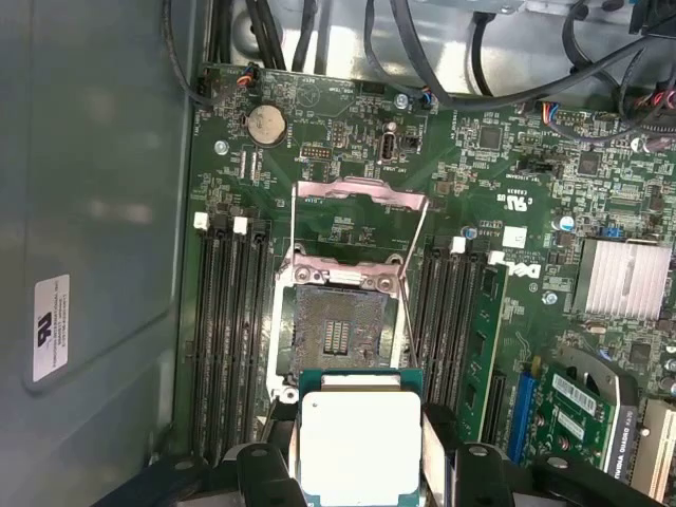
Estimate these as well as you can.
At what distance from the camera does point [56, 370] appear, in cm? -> 13.2 centimeters
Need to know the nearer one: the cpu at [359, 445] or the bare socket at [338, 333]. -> the cpu
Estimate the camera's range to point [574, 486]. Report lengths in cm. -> 9.8 centimeters
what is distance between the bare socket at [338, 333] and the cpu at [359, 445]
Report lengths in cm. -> 9.6 centimeters
